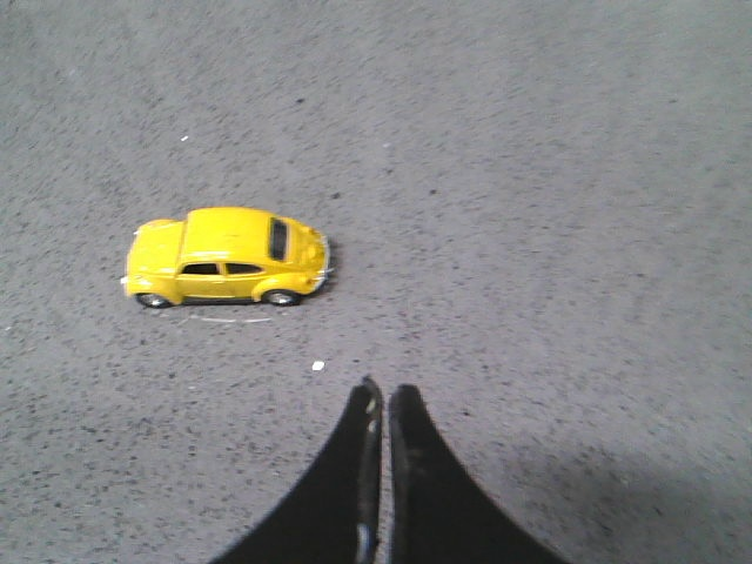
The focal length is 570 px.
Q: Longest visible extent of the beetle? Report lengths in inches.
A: 4.2 inches
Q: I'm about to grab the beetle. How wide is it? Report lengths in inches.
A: 2.0 inches
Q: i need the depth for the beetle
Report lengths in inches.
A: 11.5 inches
